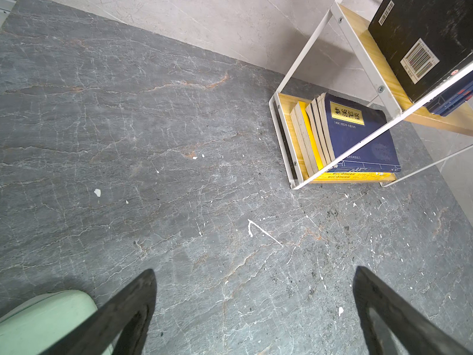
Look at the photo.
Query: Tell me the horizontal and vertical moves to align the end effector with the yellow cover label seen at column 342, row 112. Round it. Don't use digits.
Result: Right by seventeen centimetres; up by one centimetre.
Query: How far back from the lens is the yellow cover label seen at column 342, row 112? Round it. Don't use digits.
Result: Thirty-seven centimetres.
